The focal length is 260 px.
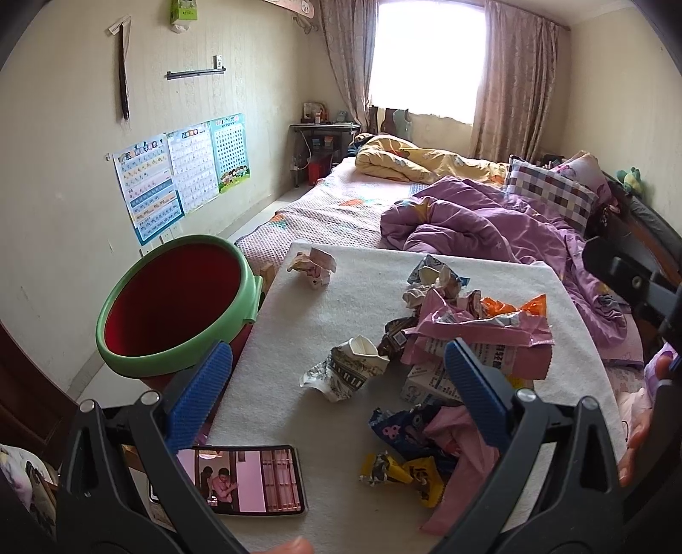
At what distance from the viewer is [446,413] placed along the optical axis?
0.18m

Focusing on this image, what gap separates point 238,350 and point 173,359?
0.287ft

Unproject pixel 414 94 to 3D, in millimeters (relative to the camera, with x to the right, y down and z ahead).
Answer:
(795, -1820, 2255)

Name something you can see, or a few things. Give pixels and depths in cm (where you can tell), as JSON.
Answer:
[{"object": "crumpled patterned carton", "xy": [345, 371], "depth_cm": 25.2}, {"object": "desk", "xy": [377, 284], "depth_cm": 38.9}, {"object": "purple quilt", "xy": [490, 222]}, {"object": "phone", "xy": [252, 482], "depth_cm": 16.4}, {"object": "pink wrapper", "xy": [473, 337], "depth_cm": 18.7}, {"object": "small paper ball", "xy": [313, 264], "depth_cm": 36.8}]

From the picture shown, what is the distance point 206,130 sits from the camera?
147.9cm

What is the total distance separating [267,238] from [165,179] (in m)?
0.90

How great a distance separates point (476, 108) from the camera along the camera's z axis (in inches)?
80.15

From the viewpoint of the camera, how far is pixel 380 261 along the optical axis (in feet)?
1.42

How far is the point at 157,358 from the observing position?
19.7 centimetres

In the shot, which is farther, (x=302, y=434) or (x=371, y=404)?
(x=371, y=404)

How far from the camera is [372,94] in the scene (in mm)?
2386

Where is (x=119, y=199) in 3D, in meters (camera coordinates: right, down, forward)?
(-1.188, -0.366, 1.013)

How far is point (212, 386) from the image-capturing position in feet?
0.28

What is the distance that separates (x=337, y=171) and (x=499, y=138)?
5.841 feet

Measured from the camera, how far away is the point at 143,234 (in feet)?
4.05

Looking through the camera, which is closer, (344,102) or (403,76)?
(403,76)

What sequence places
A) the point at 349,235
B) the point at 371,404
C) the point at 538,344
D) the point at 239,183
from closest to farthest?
the point at 538,344 < the point at 371,404 < the point at 349,235 < the point at 239,183

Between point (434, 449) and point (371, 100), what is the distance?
117.60 inches
